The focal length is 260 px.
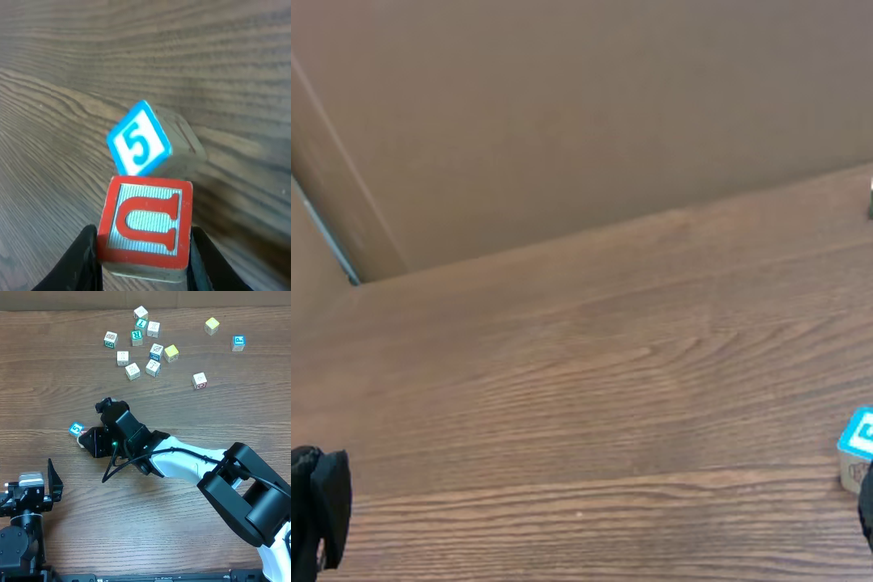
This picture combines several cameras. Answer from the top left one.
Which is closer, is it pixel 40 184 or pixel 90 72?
pixel 90 72

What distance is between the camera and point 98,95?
190 millimetres

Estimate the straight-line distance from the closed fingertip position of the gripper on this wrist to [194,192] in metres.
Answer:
0.041

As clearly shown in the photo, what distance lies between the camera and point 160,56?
0.155 metres

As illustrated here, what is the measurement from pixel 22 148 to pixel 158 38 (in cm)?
17.4

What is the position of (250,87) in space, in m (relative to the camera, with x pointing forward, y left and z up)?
(0.116, -0.048, 0.026)

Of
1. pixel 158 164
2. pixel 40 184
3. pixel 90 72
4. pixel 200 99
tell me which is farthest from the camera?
pixel 40 184

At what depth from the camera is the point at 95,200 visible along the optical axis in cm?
17.5

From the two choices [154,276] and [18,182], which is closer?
[154,276]

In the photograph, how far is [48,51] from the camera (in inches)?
9.88

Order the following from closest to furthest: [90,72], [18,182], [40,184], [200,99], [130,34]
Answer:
[200,99], [130,34], [90,72], [40,184], [18,182]

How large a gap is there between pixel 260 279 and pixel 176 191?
0.171 feet

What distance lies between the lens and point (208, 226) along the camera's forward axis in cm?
12.1

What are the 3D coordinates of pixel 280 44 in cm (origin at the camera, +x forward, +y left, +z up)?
(11.0, -5.8, 4.3)

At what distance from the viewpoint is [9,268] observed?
0.790 feet

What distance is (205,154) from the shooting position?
0.126m

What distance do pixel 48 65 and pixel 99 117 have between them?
0.335ft

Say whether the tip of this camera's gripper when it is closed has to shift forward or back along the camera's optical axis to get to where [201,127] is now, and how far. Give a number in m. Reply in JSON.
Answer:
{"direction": "forward", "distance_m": 0.035}

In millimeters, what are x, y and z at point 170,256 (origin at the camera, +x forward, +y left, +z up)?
(80, -8, -34)

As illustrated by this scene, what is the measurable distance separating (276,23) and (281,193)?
73 millimetres

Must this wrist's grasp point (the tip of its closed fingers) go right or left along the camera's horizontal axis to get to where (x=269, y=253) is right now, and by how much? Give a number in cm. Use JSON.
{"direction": "right", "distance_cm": 4.7}

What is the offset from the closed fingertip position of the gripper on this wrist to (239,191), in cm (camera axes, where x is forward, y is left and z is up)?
(1.8, -3.9, 1.4)

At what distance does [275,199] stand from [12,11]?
1.228 feet

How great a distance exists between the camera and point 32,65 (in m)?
0.271

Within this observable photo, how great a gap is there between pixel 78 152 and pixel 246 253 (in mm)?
132

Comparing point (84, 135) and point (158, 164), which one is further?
point (84, 135)

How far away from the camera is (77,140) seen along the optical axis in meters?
0.198
